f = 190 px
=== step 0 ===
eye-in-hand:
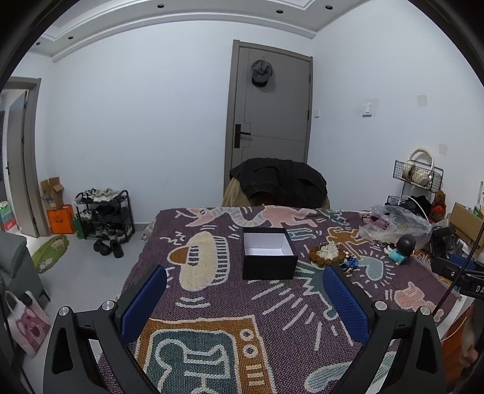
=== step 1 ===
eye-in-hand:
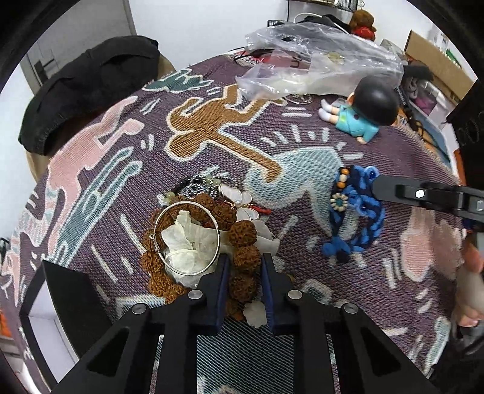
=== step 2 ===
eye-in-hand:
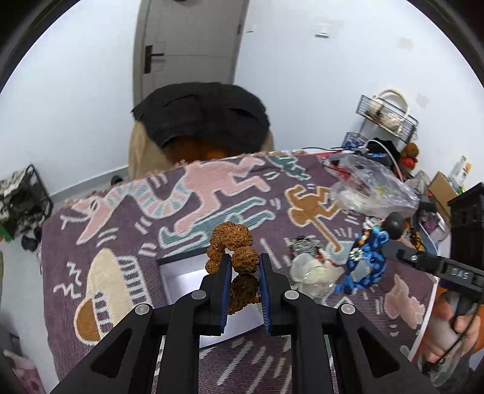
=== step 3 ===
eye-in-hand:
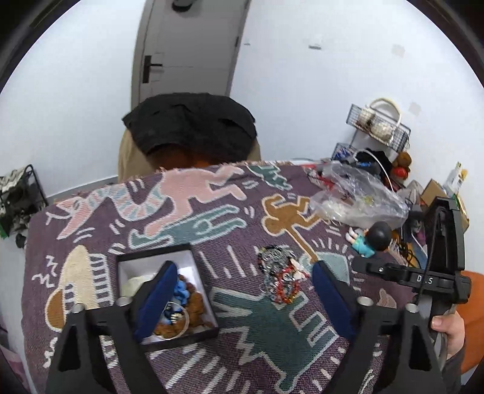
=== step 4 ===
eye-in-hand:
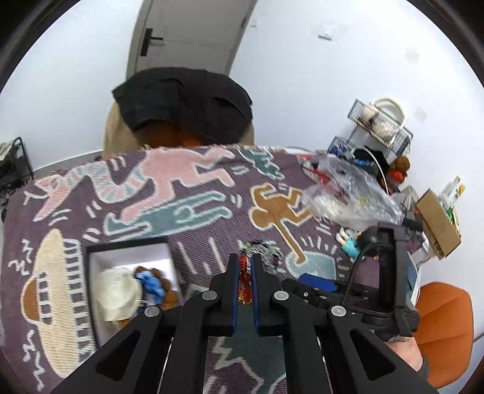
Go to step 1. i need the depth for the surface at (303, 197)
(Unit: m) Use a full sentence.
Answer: By my estimate, the surface at (303, 197) is 0.16 m from the camera.
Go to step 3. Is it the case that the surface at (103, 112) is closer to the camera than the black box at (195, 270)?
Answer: no
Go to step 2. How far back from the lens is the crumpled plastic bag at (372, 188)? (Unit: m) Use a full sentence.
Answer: The photo places the crumpled plastic bag at (372, 188) at a depth of 0.41 m.
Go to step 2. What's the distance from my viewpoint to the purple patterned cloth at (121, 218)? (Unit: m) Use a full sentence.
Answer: Looking through the camera, the purple patterned cloth at (121, 218) is about 0.30 m away.
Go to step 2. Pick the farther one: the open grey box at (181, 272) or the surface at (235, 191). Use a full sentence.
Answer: As for the open grey box at (181, 272) and the surface at (235, 191), the farther away is the surface at (235, 191).
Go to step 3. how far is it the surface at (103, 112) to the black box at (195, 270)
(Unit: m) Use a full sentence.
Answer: The black box at (195, 270) lies at a distance from the surface at (103, 112) of about 1.53 m.
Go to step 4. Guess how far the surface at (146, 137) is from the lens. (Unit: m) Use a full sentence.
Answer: The surface at (146, 137) appears at a camera distance of 0.47 m.
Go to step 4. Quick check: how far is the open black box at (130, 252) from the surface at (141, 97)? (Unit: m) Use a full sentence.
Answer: The open black box at (130, 252) and the surface at (141, 97) are 0.44 m apart.
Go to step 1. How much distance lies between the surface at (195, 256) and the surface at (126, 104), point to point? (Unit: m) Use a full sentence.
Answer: A straight line from the surface at (195, 256) to the surface at (126, 104) would be 0.30 m long.
